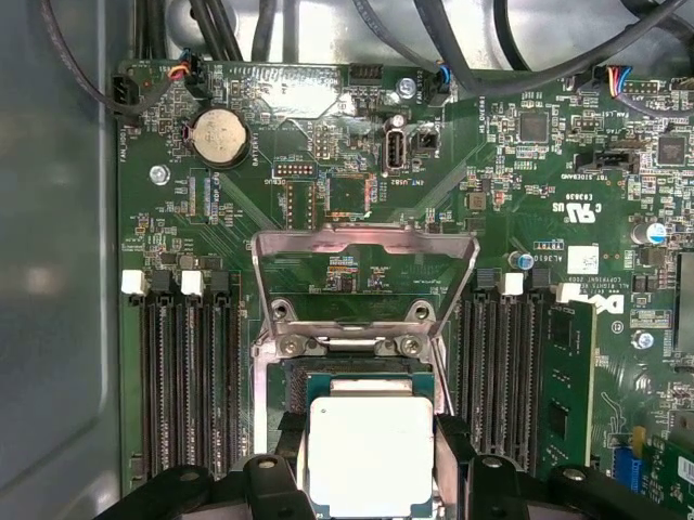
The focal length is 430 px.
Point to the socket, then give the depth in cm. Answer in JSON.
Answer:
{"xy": [296, 386], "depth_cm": 15.5}

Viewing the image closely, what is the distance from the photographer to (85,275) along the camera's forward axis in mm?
150

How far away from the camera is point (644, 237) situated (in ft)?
0.556

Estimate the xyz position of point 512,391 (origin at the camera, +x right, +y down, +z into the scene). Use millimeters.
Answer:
(67, 51, 173)

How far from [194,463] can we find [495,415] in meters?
0.123

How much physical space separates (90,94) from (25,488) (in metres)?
0.121

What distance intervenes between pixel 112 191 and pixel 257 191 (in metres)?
0.056

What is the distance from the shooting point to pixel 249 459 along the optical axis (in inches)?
4.26

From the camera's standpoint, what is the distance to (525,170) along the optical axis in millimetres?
173

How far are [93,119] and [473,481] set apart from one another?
0.167 m

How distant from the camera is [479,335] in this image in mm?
173

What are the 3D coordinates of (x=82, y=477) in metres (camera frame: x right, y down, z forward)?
(-0.092, 0.074, 0.148)

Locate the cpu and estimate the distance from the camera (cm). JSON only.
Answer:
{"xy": [371, 456], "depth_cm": 14.1}

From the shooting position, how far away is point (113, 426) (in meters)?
0.167

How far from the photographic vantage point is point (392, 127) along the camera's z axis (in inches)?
6.26

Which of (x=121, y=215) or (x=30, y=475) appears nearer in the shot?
(x=30, y=475)

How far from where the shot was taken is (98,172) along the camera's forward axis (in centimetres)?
15.7

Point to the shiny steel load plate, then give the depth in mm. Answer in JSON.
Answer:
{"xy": [363, 276], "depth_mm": 172}

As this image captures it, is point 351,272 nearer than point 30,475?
No
